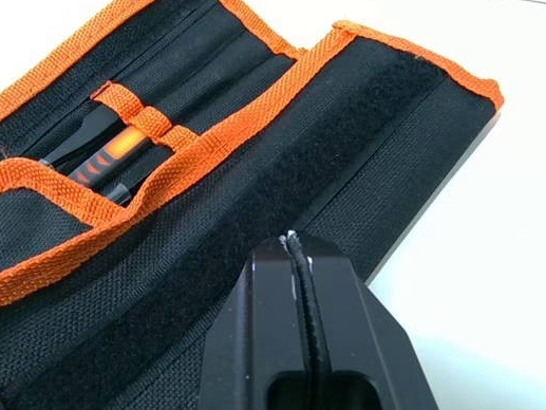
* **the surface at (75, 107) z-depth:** 13.8cm
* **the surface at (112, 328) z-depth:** 9.4cm
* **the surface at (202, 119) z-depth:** 13.6cm
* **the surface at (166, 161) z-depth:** 12.4cm
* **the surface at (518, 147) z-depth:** 12.9cm
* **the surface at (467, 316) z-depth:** 10.8cm
